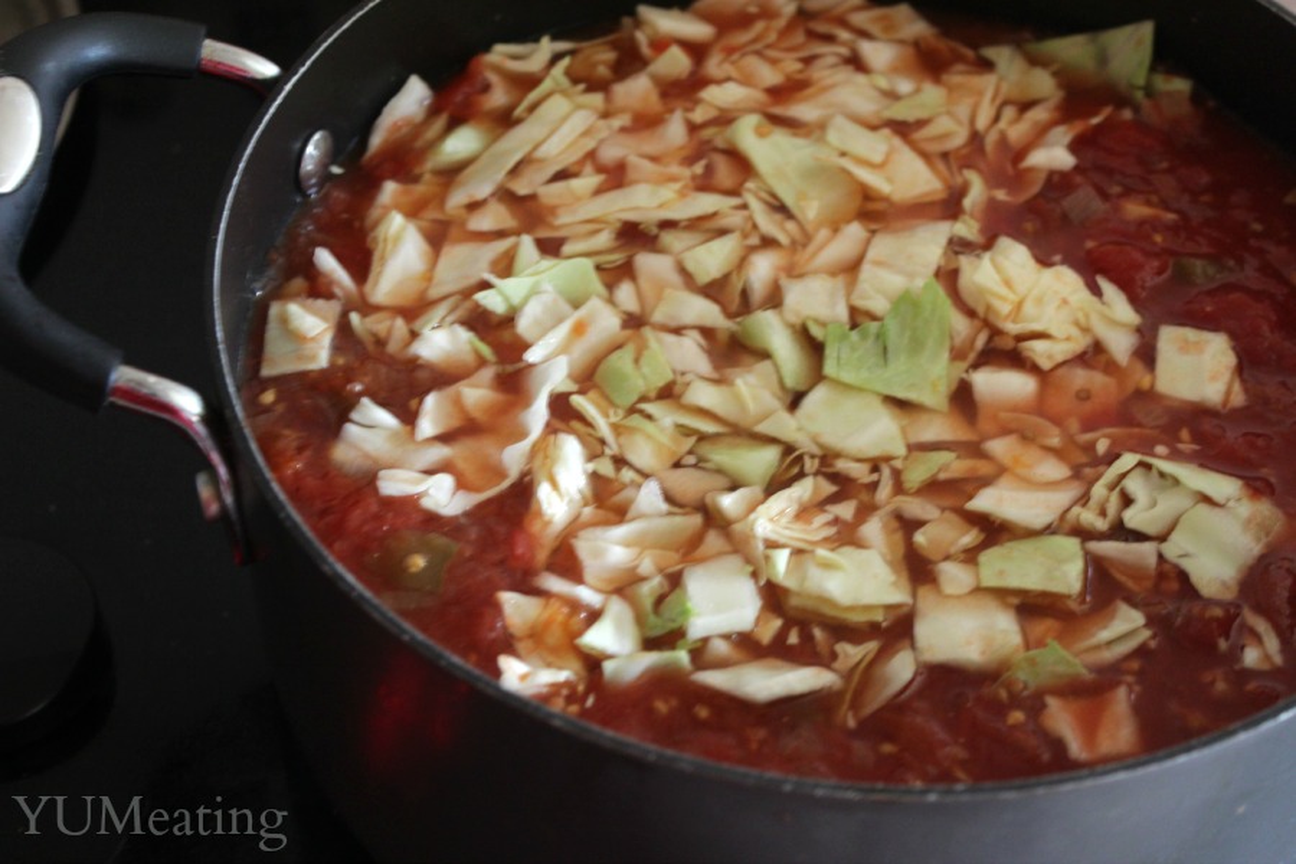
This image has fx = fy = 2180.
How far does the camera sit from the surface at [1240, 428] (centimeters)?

approximately 52.3 cm

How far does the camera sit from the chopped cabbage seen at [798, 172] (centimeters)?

approximately 56.7 cm

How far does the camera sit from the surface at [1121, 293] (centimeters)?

approximately 54.6 cm

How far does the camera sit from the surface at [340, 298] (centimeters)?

approximately 54.4 cm

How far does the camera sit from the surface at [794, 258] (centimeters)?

approximately 55.2 cm

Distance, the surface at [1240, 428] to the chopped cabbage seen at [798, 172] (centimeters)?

approximately 13.1 cm

